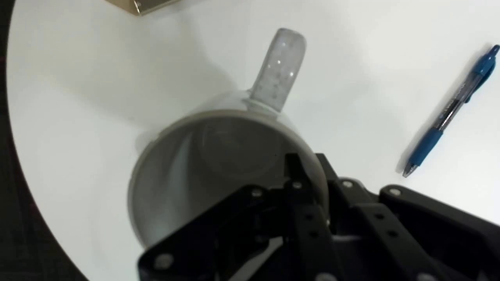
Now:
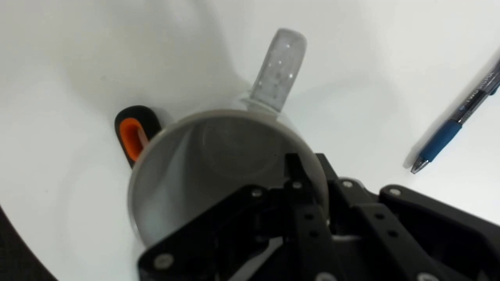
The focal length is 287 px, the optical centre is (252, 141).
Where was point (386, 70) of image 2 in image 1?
[369, 89]
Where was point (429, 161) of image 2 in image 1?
[418, 166]
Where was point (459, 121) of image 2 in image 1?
[440, 128]
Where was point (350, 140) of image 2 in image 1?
[345, 152]
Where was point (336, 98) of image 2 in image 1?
[328, 117]
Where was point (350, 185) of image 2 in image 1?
on the gripper
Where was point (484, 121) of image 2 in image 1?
[464, 126]
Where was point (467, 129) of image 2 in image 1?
[449, 134]
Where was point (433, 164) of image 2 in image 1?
[421, 168]
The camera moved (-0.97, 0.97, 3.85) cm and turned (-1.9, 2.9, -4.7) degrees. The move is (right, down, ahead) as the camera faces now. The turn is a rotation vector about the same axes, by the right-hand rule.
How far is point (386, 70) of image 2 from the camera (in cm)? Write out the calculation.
In image 1: (369, 89)
Lens distortion: small
With the camera's turn undone = (369, 89) rotated by (1.9, -2.9, 4.7) degrees = (357, 89)
Parallax in x = 357 - 386 = -29 px
Pixels from centre = 357 - 252 = 105 px
Depth = (focal length · move right - pixels from centre · move ahead) / parallax = (287 · (-0.97) - 105 · 3.85) / (-29) = (-278.39 - 404.25) / (-29) = -682.64 / (-29) = 23.5 cm
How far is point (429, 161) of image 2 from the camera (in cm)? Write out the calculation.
In image 1: (418, 166)
Lens distortion: small
With the camera's turn undone = (418, 166) rotated by (1.9, -2.9, 4.7) degrees = (397, 168)
Parallax in x = 397 - 429 = -32 px
Pixels from centre = 397 - 252 = 145 px
Depth = (focal length · move right - pixels from centre · move ahead) / parallax = (287 · (-0.97) - 145 · 3.85) / (-32) = (-278.39 - 558.25) / (-32) = -836.64 / (-32) = 26.1 cm
